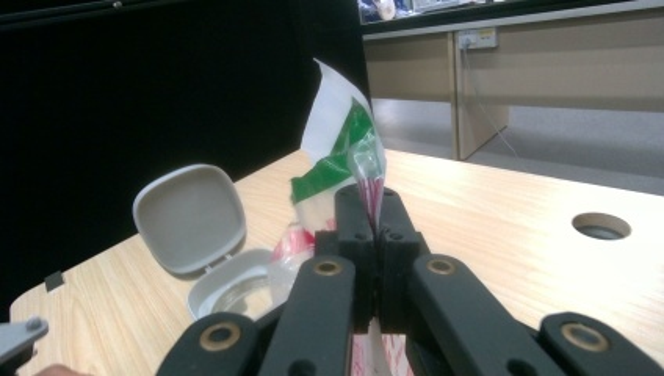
1. Tell me how wide the lid at (187,206) is. Report lengths in centimetres. Use a full sentence.
The lid at (187,206) is roughly 7.3 cm across.
